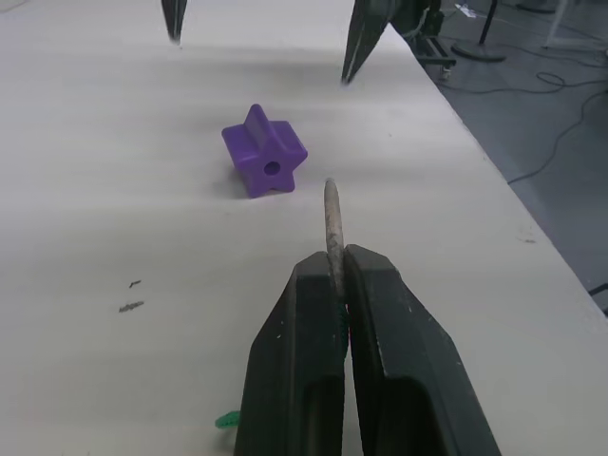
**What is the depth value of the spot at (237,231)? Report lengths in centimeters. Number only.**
15.5

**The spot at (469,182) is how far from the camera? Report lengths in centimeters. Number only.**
19.1

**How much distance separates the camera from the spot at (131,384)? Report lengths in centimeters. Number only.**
10.6

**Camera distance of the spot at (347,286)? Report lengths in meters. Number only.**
0.086

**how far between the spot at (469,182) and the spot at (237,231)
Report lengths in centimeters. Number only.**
12.1

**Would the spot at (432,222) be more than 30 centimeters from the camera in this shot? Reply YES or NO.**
NO

